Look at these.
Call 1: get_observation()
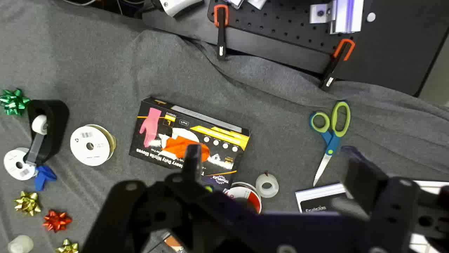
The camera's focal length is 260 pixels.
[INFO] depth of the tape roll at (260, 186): 0.615 m
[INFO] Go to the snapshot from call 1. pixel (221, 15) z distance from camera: 0.535 m
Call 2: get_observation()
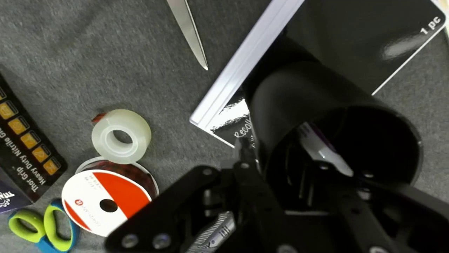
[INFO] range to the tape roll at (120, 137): 0.264 m
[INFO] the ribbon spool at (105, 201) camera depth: 0.286 m
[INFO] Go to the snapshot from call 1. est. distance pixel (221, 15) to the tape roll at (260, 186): 0.395 m
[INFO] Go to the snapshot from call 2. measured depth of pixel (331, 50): 0.221 m
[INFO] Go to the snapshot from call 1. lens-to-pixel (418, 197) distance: 0.107 m
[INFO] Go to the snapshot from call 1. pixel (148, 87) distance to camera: 0.605 m
